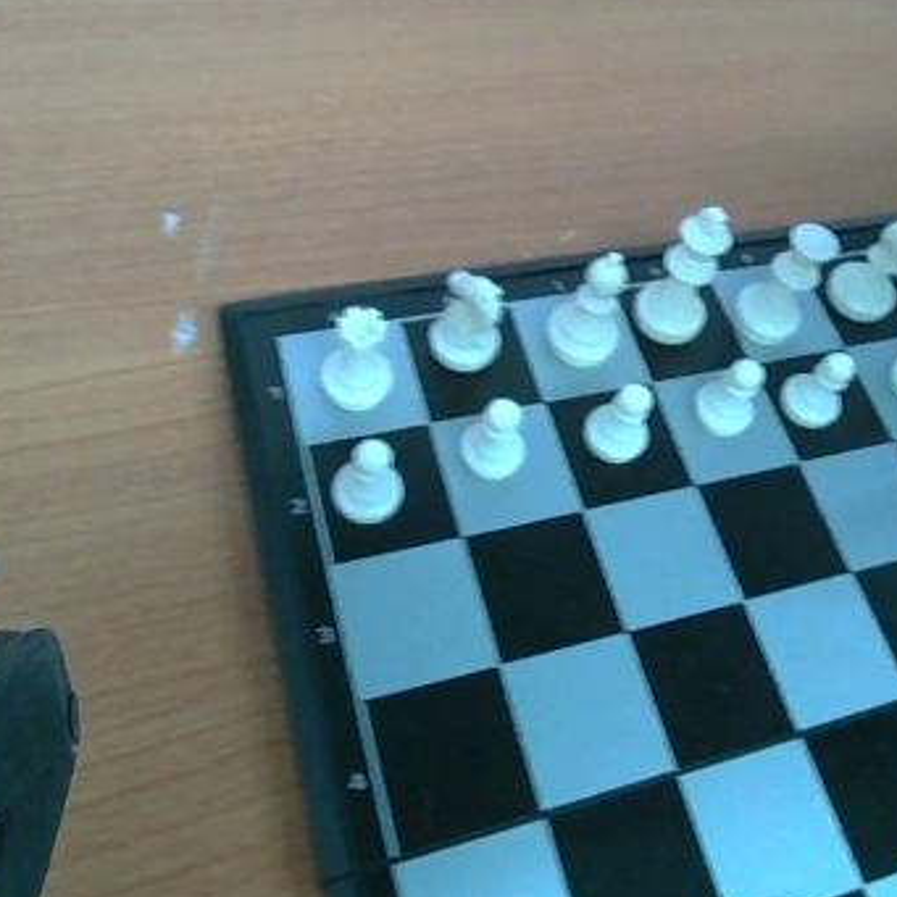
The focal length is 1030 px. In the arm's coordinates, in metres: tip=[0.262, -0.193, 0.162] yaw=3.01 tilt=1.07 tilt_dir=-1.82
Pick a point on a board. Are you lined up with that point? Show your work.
Board: at (608, 703)
Spot straight below the gripper: (369, 888)
Error right in the image ≈ 0.050 m
Error up in the image ≈ 0.038 m
Image right, in the arm's axes = (cos(yaw), sin(yaw)) = (cos(3.01), sin(3.01)) = (-0.991, 0.131)
Image up, in the arm's axes = (-sin(yaw), cos(yaw)) = (-0.131, -0.991)
Move = error right × image right + error up × image up = 0.050 × (-0.991, 0.131) + 0.038 × (-0.131, -0.991) = (-0.055, -0.031) m
Target = tip + move = (0.262, -0.193) + (-0.055, -0.031) = (0.207, -0.224) m
Distance to move = √((-0.055)² + (-0.031)²) = 0.063 m
Lined up (within 0.02 m)? 0.063 ≥ 0.02, so no
